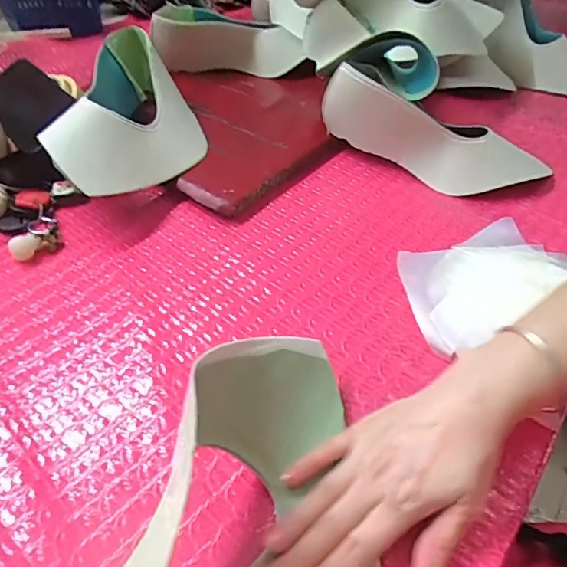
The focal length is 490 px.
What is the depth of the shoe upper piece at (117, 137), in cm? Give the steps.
Edge pixels: (107, 37), (186, 171)
True size ≈ 15.9 cm
Size in the image = √((186 - 107)² + (171 - 37)²) = 156 px
Distance from the camera = focal length · true size / size in the image = 490 · 15.9 / 156 = 49.9 cm
